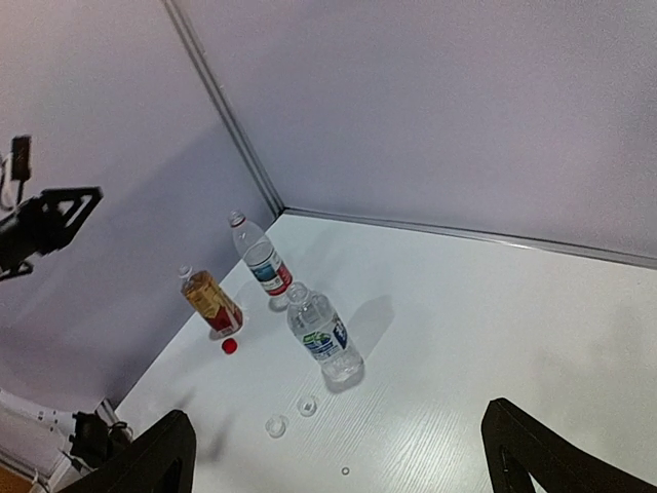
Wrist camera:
dist the bottles at [323, 335] to the surface at [592, 278]:
48.6 cm.
the surface at [238, 292] rearward offset from the bottles at [323, 335]:
35.0 cm.
the surface at [386, 239] camera depth:
77.3 cm.
closer: the surface at [578, 106] or the surface at [62, 140]:
The surface at [578, 106].
distance from camera to the surface at [104, 80]:
62.0 cm.
